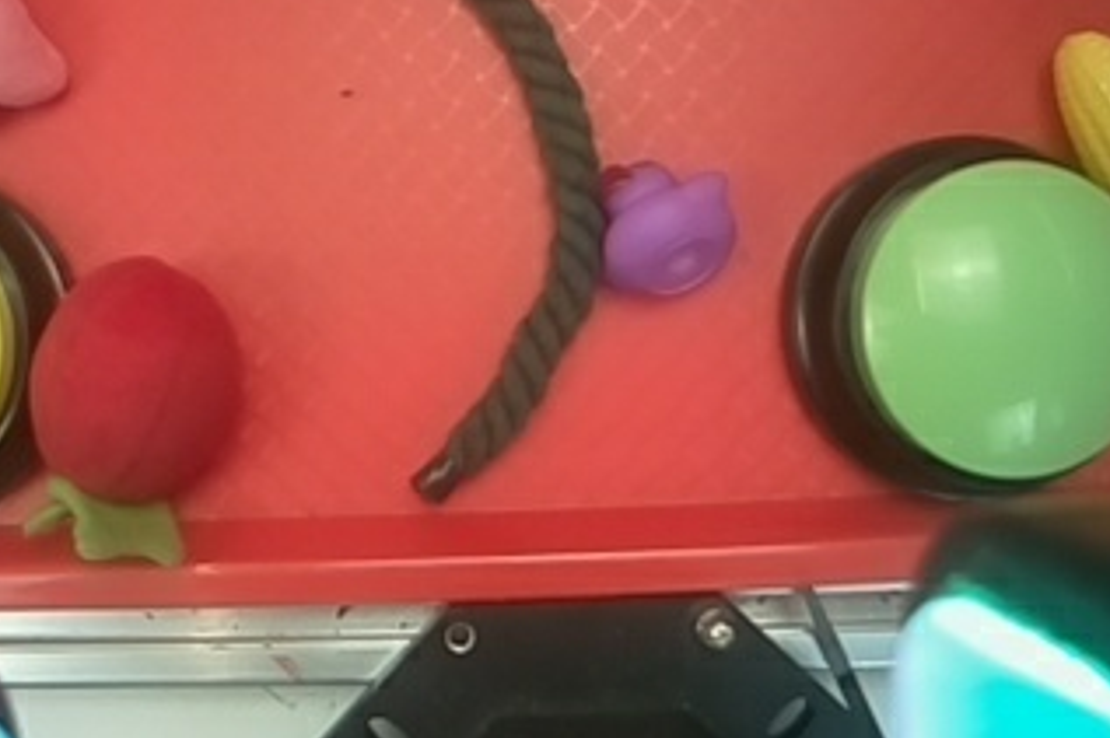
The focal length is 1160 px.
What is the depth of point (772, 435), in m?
0.27
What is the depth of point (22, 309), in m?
0.26
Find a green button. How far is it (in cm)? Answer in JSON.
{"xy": [1010, 316], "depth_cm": 23.9}
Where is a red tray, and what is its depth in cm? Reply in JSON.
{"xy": [341, 61], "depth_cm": 27.8}
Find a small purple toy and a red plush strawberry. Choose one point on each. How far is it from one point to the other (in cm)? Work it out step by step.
Small purple toy: pixel (663, 236), depth ≈ 26.0 cm
Red plush strawberry: pixel (138, 386), depth ≈ 24.1 cm
Gap in the image plane ≈ 11.7 cm
Depth gap = 26.0 − 24.1 = 1.9 cm
Distance = √(gap in the image plane² + depth gap²) = √(11.7² + 1.9²) = 11.9 cm
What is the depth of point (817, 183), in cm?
27.5
